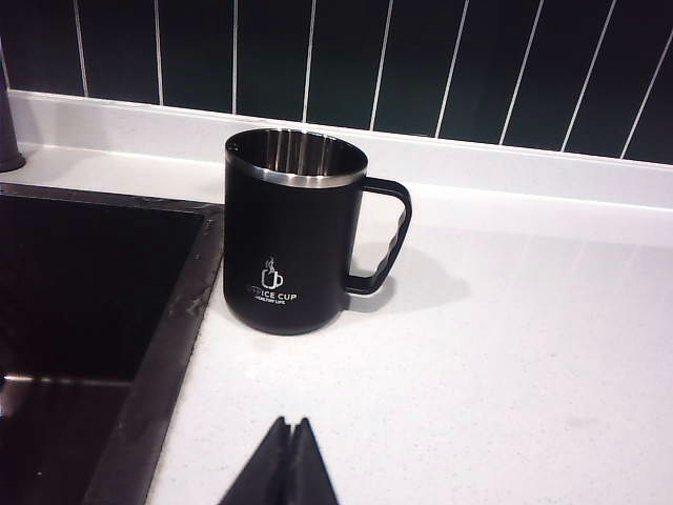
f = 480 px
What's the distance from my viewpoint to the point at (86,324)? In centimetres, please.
46.2
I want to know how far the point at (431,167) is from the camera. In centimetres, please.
56.0
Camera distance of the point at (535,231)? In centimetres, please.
50.0
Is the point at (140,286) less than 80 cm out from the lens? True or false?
true
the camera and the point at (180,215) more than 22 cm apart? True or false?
true
